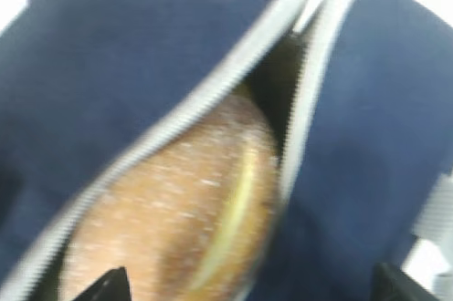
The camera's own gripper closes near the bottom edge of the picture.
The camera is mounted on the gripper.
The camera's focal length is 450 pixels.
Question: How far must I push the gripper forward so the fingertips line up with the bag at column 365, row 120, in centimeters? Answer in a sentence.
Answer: The approach-axis offset between the TCP and the bag at column 365, row 120 is 4.2 centimeters.

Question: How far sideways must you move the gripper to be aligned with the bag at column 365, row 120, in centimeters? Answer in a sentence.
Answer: The left-right offset of the bag at column 365, row 120 with respect to the end effector is 3.9 centimeters to the right.

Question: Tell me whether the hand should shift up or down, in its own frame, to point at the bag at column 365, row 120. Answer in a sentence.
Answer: To aim directly at the bag at column 365, row 120, the end effector must shift, in its own frame, up.

